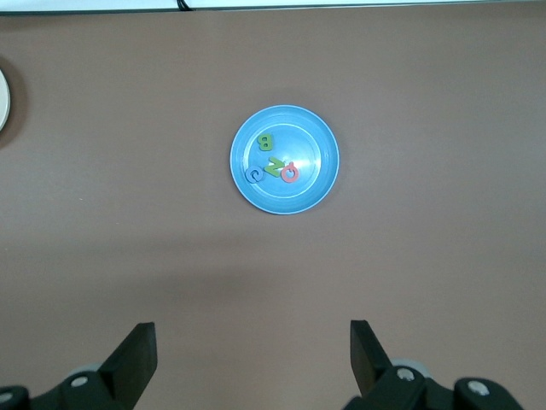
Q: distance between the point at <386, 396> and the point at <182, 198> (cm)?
57 cm
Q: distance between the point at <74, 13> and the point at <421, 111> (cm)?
67 cm
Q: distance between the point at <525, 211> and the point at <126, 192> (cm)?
77 cm
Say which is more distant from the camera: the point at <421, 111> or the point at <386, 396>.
The point at <421, 111>
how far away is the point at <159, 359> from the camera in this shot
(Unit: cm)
64 cm
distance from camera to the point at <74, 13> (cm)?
61 cm
